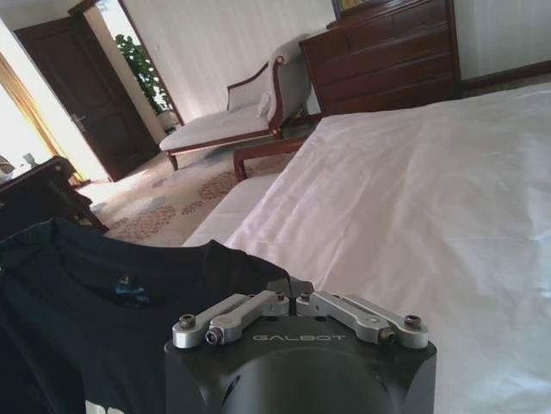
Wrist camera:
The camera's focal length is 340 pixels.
What distance is the spot at pixel (x=48, y=67) from the camera at? (in meters)
Answer: The spot at pixel (x=48, y=67) appears at a camera distance of 3.91 meters.
Depth estimate for the spot at pixel (x=152, y=87), please. (in meters)
Answer: The photo places the spot at pixel (x=152, y=87) at a depth of 4.93 meters.
I'd like the distance from the camera to the spot at pixel (x=222, y=236). (in meters)
Answer: The depth at the spot at pixel (x=222, y=236) is 1.40 meters.
